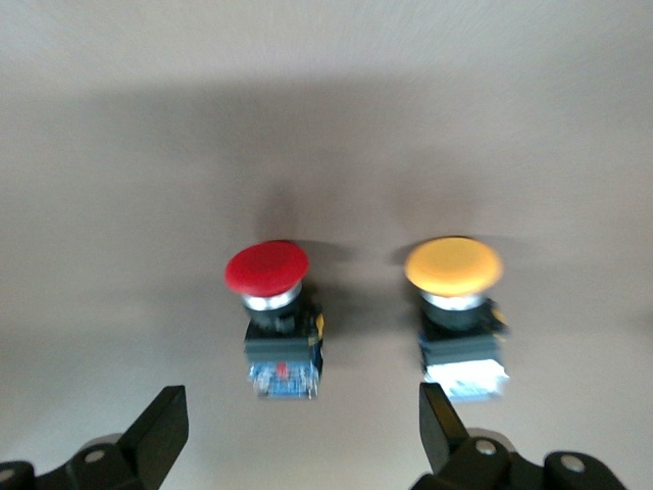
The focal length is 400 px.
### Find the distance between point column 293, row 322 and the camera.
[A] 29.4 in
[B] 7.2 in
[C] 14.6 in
B

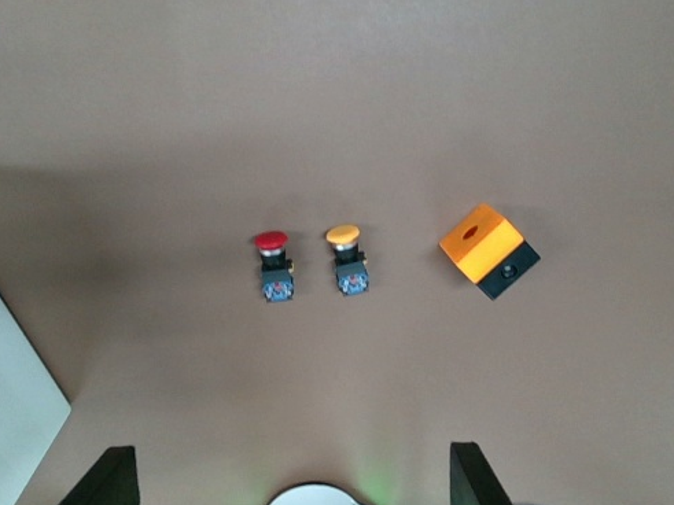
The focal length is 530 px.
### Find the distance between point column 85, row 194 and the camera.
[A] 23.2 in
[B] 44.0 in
A

